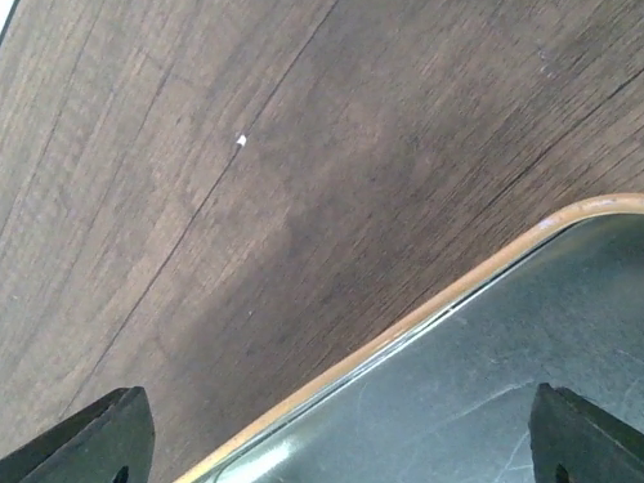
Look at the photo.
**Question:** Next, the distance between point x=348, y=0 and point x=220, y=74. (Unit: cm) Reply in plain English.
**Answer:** Taking depth into account, point x=348, y=0 and point x=220, y=74 are 5.6 cm apart.

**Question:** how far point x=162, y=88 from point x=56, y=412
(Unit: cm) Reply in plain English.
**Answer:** The straight-line distance between point x=162, y=88 and point x=56, y=412 is 16.7 cm.

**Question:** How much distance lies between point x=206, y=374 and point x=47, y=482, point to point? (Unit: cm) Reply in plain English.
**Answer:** The segment joining point x=206, y=374 and point x=47, y=482 has a length of 13.3 cm.

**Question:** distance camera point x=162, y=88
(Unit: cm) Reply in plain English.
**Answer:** From the viewpoint of this photo, point x=162, y=88 is 20.5 cm away.

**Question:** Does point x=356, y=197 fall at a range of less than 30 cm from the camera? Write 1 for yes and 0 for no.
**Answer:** 1

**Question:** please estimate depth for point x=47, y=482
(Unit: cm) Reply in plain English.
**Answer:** The camera is separated from point x=47, y=482 by 6.4 cm.

